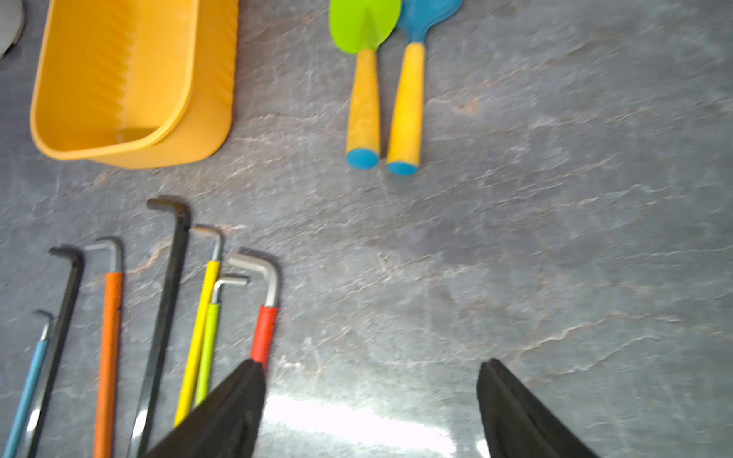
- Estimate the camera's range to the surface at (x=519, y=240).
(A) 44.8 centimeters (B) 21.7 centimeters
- B
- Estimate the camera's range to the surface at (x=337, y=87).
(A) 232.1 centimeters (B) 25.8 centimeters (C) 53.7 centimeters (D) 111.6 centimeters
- B
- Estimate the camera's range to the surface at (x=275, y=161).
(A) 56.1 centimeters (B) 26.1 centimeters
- B
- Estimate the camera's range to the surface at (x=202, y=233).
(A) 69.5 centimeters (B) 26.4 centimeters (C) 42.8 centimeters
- B
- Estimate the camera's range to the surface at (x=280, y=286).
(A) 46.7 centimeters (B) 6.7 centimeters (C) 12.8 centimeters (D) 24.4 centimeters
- D
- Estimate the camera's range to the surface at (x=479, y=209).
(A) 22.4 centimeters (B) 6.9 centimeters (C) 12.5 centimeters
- A
